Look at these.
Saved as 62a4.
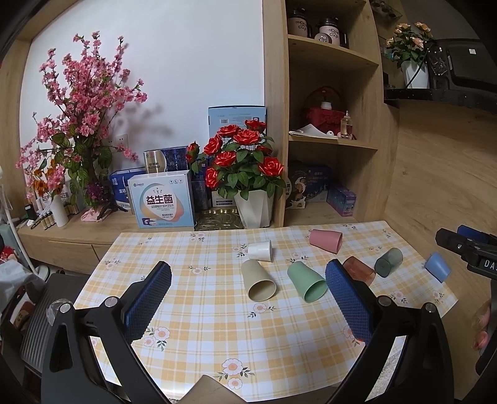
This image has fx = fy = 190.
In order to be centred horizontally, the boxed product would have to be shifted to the right.
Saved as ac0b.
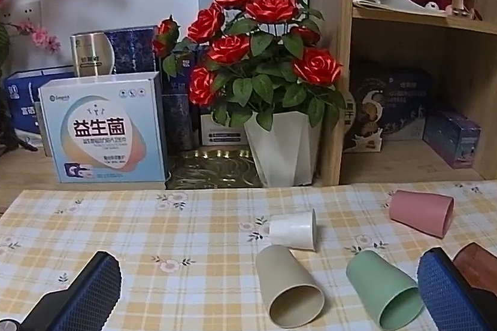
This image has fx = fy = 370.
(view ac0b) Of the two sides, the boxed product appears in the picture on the left.
